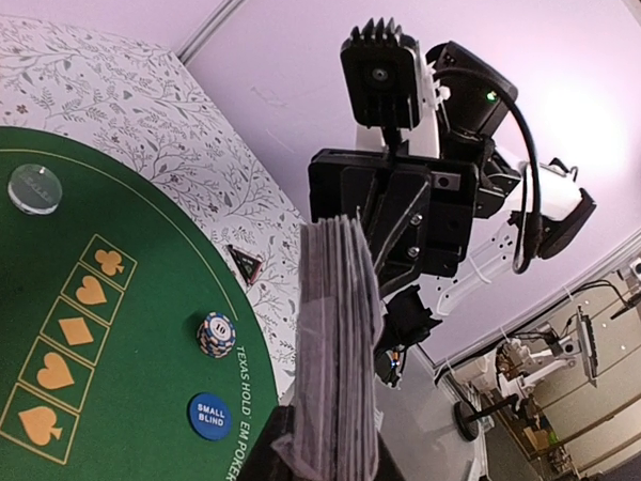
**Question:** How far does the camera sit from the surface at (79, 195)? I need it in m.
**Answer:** 0.335 m

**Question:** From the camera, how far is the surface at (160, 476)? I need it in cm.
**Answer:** 23.6 cm

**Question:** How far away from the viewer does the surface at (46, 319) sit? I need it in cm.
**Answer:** 23.7 cm

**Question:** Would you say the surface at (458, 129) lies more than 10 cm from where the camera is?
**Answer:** yep

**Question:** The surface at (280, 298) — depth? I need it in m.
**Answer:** 0.536 m

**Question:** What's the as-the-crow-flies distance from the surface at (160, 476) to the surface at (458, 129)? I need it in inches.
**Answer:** 14.0 in

